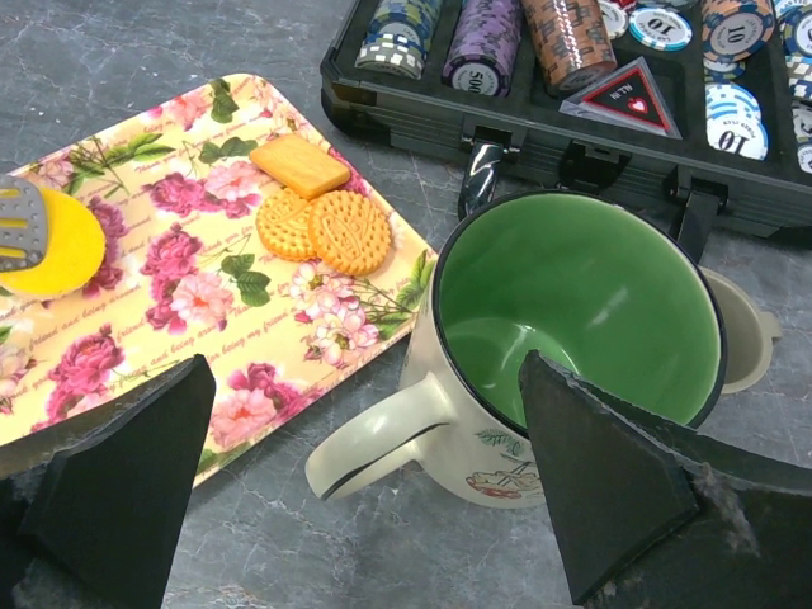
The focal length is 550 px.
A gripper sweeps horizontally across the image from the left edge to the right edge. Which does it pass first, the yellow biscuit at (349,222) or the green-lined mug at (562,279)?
the yellow biscuit
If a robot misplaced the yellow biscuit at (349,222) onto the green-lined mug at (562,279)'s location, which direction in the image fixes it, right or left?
left
